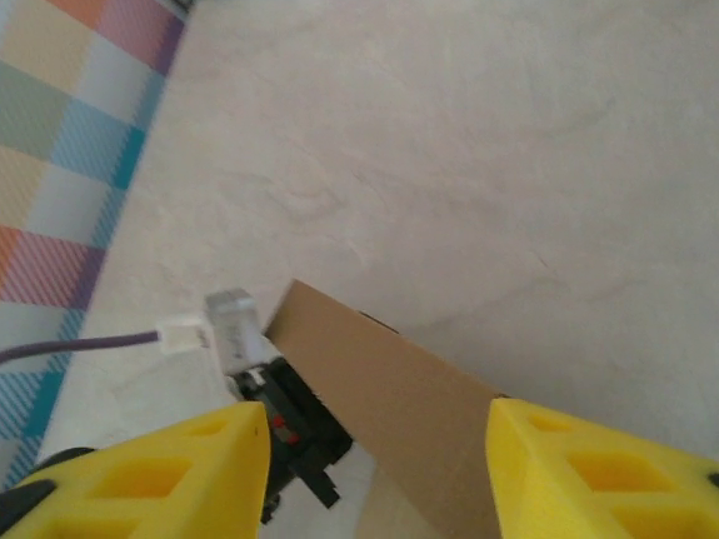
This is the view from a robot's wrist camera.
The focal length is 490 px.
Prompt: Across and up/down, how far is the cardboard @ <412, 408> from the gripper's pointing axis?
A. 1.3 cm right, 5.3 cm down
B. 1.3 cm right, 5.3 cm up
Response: A.

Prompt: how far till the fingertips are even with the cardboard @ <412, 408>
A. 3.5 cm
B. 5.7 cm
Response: B.

